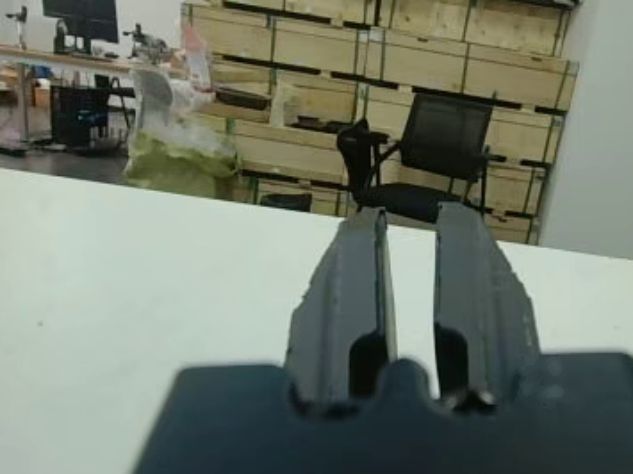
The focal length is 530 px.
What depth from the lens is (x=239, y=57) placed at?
310.0cm

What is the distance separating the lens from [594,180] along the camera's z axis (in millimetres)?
2435

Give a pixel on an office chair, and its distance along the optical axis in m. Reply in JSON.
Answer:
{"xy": [418, 152], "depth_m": 2.601}

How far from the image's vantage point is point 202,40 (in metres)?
3.110

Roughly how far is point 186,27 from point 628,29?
2322mm

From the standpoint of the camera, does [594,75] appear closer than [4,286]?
No

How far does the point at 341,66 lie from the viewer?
292.6 centimetres

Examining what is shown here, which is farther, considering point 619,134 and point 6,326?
point 619,134

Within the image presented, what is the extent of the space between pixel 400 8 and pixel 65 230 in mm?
2607

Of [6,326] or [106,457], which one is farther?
[6,326]

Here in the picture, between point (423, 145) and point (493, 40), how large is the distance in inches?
27.73

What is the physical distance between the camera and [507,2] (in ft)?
8.601

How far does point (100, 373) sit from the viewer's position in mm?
328

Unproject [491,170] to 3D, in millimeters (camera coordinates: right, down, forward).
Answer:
(950, -369, 2790)

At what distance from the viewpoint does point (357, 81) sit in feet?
9.558

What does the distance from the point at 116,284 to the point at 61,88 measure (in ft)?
12.021

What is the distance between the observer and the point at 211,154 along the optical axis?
108.74 inches

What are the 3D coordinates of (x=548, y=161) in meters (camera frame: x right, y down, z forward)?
(1.236, -0.411, 2.683)
